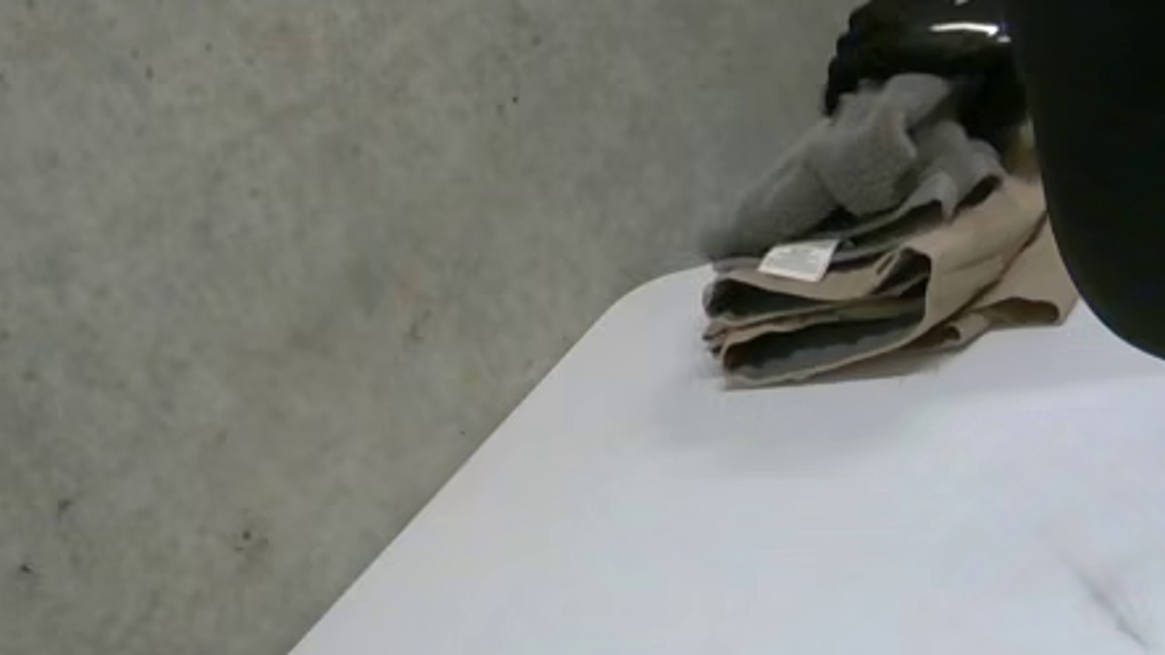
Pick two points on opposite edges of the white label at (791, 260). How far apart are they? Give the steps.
Actual span ≈ 4.3 cm
Edges: (763, 260), (832, 260)
Span in the image = 832 - 763 = 69 px
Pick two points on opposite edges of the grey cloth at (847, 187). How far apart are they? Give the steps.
Actual span ≈ 7.1 cm
Edges: (831, 116), (858, 231)
Span in the image = √((858 - 831)² + (231 - 116)²) = 118 px
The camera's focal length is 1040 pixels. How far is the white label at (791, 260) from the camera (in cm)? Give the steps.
Depth = focal length · actual span / span in the image = 1040 · 4.3 / 69 = 64.8 cm
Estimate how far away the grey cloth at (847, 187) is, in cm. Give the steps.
Depth = focal length · actual span / span in the image = 1040 · 7.1 / 118 = 62.6 cm
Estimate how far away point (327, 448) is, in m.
0.731
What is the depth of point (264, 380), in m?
0.709
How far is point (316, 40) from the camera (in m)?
0.809
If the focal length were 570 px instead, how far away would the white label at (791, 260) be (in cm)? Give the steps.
Depth = focal length · actual span / span in the image = 570 · 4.3 / 69 = 35.5 cm
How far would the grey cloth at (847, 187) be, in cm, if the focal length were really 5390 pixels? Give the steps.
Depth = focal length · actual span / span in the image = 5390 · 7.1 / 118 = 324.3 cm
